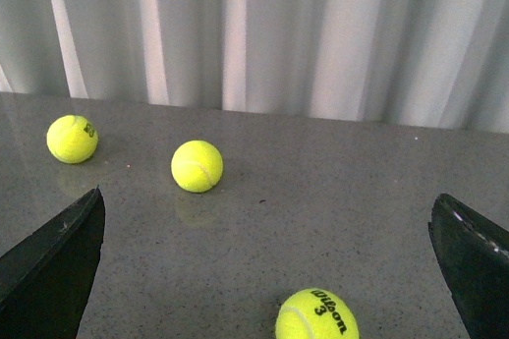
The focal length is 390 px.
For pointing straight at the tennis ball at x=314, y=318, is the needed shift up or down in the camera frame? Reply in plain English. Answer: In the camera picture, the jaws need to travel toward the tennis ball at x=314, y=318 by going down.
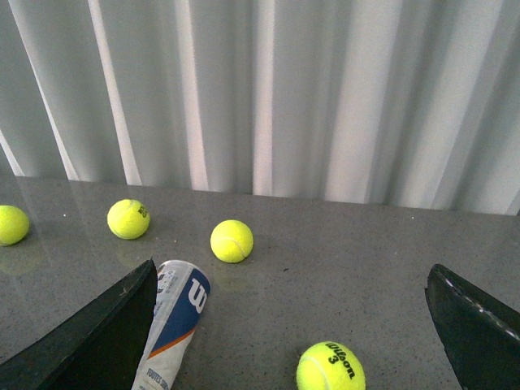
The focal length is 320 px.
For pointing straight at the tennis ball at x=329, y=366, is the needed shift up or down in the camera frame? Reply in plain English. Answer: In the camera picture, the jaws need to travel toward the tennis ball at x=329, y=366 by going down.
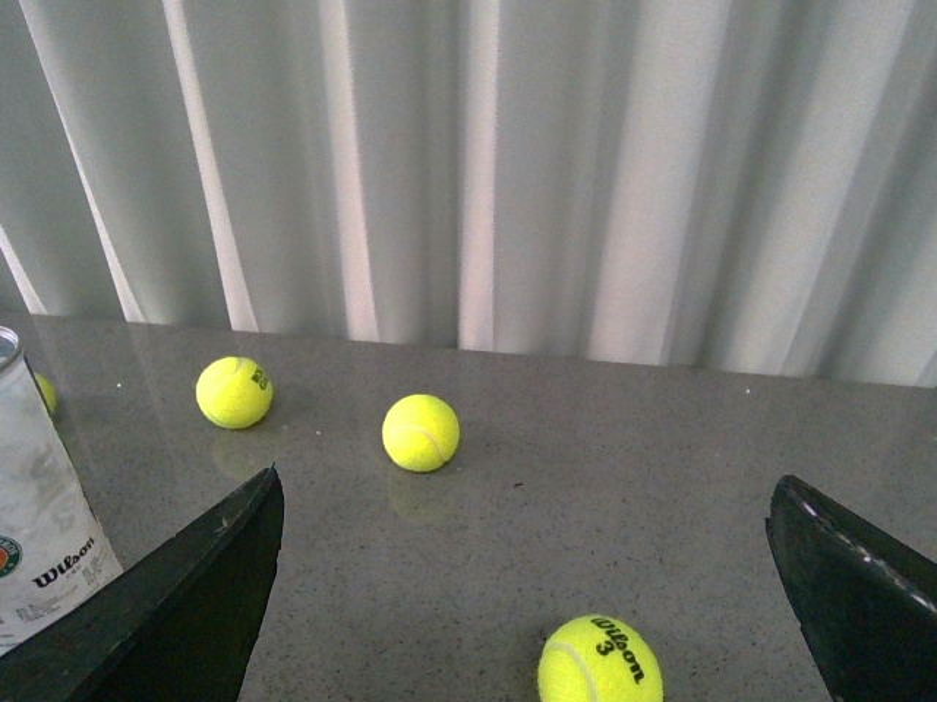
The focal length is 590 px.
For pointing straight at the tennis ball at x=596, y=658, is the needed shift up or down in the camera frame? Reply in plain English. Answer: In the camera picture, the jaws need to travel toward the tennis ball at x=596, y=658 by going down.
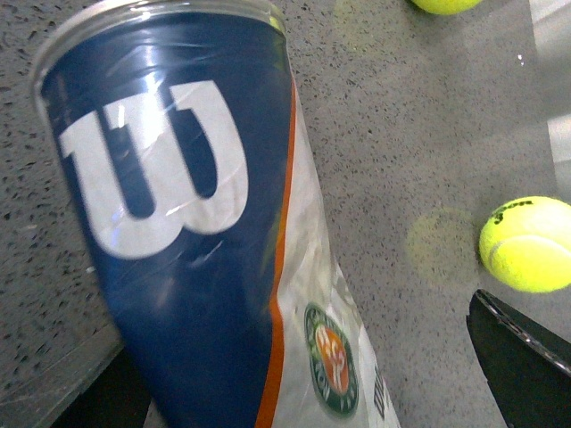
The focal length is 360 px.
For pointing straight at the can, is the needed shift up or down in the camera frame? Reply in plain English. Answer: In the camera picture, the jaws need to travel toward the can by going up.
